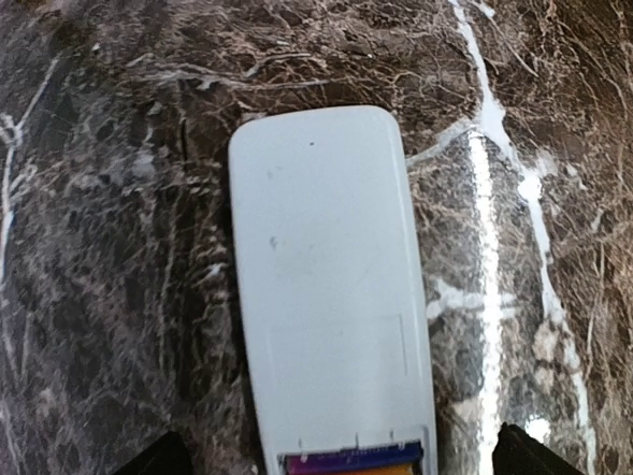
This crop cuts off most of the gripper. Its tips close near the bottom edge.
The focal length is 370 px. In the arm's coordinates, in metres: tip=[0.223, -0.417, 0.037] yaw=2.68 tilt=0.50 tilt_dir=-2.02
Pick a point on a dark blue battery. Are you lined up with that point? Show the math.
Dark blue battery: at (351, 459)
Going straight down, the gripper lands at: (343, 442)
Gap right in the picture ≈ 0.002 m
Gap up in the picture ≈ -0.008 m
Picture right, in the arm's axes = (cos(yaw), sin(yaw)) = (cos(2.68), sin(2.68)) = (-0.895, 0.445)
Picture up, in the arm's axes = (-sin(yaw), cos(yaw)) = (-0.445, -0.895)
Move = gap right * picture right + gap up * picture up = 0.002 * (-0.895, 0.445) + (-0.008) * (-0.445, -0.895) = (0.002, 0.008) m
Target = tip + move = (0.223, -0.417) + (0.002, 0.008) = (0.225, -0.409) m
Length of the move = sqrt(0.002^2 + 0.008^2) = 0.008 m
Lined up (within 0.02 m)? 0.008 < 0.02, so yes
